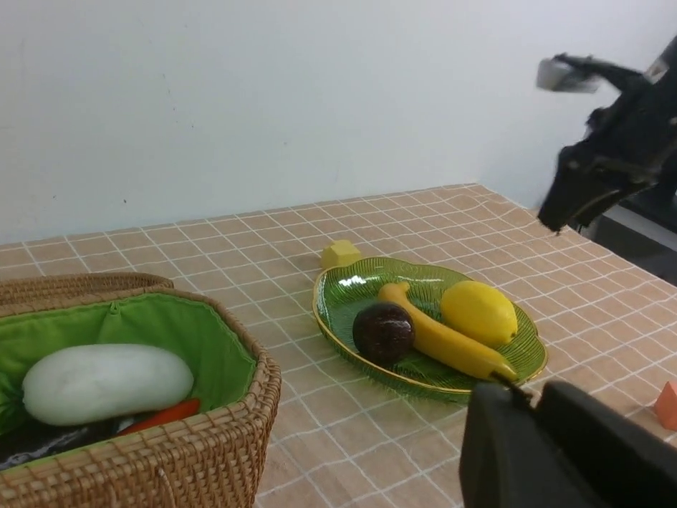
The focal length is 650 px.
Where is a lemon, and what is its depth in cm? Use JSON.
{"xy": [478, 309], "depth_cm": 70.6}
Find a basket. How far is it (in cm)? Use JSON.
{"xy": [181, 468], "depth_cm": 36.9}
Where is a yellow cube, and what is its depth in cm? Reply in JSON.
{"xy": [341, 255], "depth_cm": 81.3}
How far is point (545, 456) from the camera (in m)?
0.092
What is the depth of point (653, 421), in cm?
68.7
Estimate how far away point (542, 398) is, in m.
0.107
